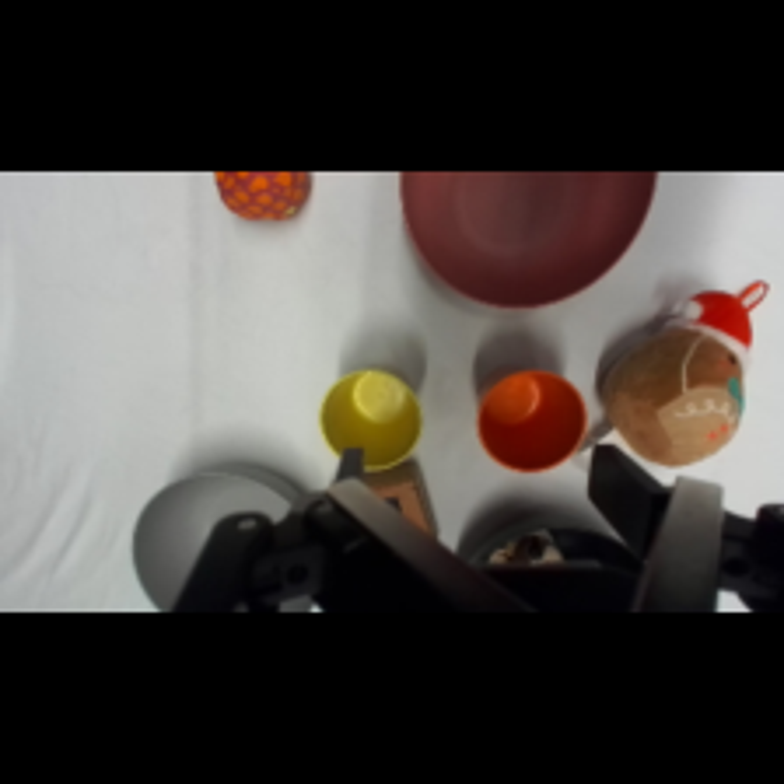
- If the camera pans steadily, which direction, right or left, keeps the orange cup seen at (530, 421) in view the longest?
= right
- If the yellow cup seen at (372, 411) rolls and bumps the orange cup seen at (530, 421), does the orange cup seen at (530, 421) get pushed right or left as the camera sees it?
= right
